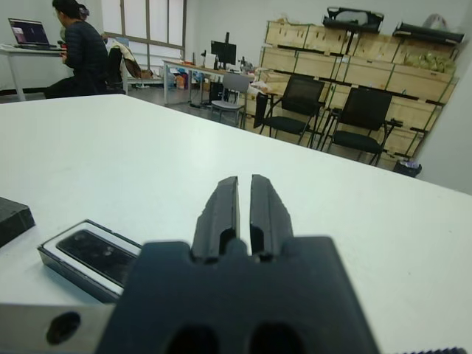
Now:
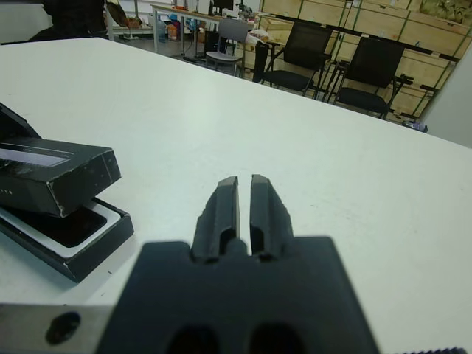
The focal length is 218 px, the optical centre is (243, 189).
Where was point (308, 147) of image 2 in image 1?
[309, 194]
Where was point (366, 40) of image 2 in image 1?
[356, 90]
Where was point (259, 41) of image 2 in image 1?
[259, 92]
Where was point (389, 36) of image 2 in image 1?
[377, 86]
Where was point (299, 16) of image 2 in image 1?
[294, 70]
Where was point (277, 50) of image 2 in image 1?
[276, 99]
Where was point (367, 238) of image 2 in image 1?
[365, 279]
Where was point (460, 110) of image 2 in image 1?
[451, 150]
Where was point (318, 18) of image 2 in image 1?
[311, 72]
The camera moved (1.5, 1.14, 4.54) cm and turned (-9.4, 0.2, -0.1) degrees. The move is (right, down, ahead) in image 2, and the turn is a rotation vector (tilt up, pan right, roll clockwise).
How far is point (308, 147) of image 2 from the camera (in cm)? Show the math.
Same point in image 1: (309, 194)
Lens distortion: small
Without the rotation = (309, 194) rotated by (9.4, -0.2, 0.1) degrees = (309, 158)
Disparity in y = 158 − 147 = 11 px
Pixels from centre = 158 − 189 = -31 px
Depth = (focal length × move down − pixels from centre × move ahead) ÷ disparity = (218 × 1.14 − (-31) × 4.54) ÷ 11 = (248.52 − (-140.74)) ÷ 11 = 389.26 ÷ 11 = 35.4 cm
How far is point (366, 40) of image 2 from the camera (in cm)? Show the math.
Same point in image 1: (356, 90)
Lens distortion: small
Without the rotation = (356, 90) rotated by (9.4, -0.2, 0.1) degrees = (366, 43)
Disparity in y = 43 − 40 = 3 px, too small to triangulate
Depth by eye ≈ 204.0 cm
